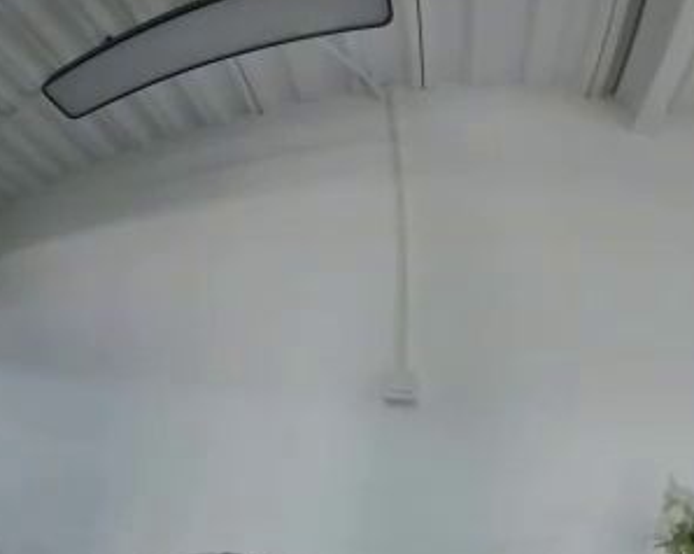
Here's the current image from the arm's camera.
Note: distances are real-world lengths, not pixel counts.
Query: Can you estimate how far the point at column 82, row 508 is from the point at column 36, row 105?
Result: about 78.5 inches
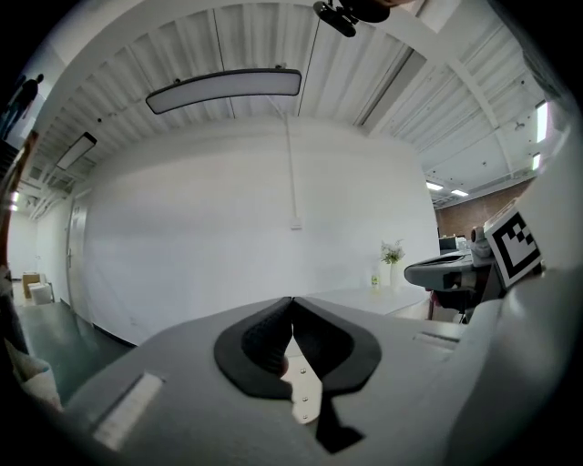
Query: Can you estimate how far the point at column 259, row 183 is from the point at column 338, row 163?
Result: about 31.9 inches
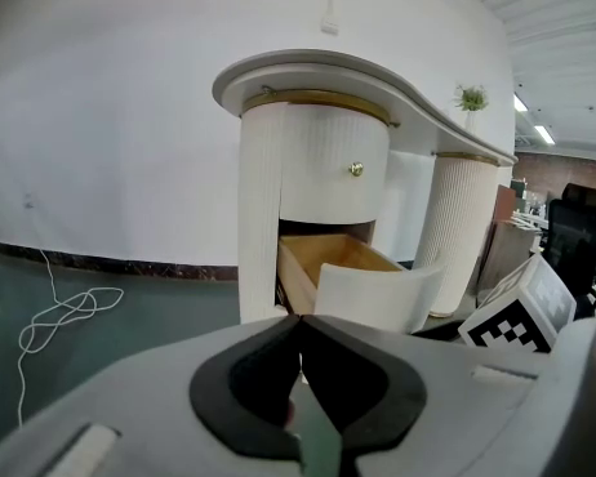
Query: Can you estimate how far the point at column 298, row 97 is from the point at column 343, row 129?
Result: about 4.0 inches
